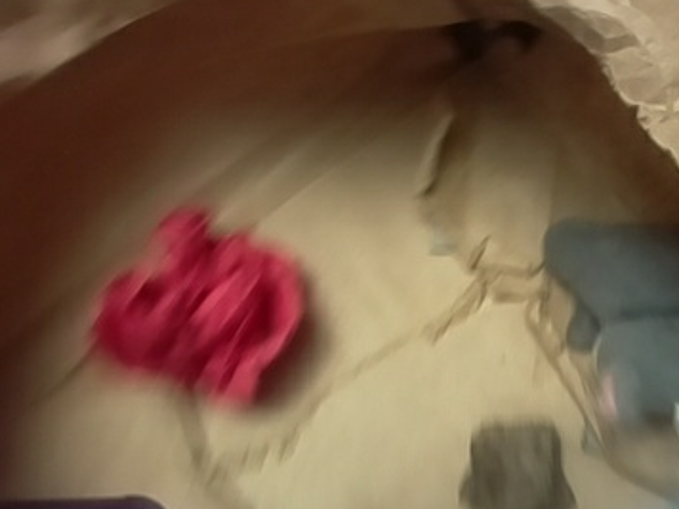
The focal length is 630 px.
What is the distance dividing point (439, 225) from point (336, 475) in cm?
8.6

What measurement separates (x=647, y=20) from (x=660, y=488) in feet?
0.430

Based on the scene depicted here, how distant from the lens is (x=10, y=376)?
0.218 meters

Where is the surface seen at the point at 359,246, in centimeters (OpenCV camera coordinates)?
(0.6, -0.3, 20.8)

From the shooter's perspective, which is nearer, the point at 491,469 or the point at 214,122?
the point at 491,469

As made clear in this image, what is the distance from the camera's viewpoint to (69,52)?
14.6cm

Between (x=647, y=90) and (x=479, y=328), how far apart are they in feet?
0.332

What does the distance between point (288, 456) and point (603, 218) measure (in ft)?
0.404

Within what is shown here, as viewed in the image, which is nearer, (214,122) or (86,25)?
(86,25)

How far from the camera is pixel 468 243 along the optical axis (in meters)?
0.200

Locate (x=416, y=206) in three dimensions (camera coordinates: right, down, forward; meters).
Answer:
(0.025, -0.016, 0.207)

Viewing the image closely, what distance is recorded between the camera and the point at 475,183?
0.668 ft

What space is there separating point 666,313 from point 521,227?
5.6 cm

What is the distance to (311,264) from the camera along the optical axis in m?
0.209

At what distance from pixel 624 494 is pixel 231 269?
0.133m

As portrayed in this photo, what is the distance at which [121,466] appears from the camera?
0.204 m

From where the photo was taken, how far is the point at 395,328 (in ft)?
0.656

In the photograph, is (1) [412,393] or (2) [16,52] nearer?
(2) [16,52]

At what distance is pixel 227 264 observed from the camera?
0.617 ft

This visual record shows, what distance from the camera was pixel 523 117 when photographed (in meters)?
0.203

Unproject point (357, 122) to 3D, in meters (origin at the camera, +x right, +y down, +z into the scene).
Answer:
(0.006, -0.044, 0.214)
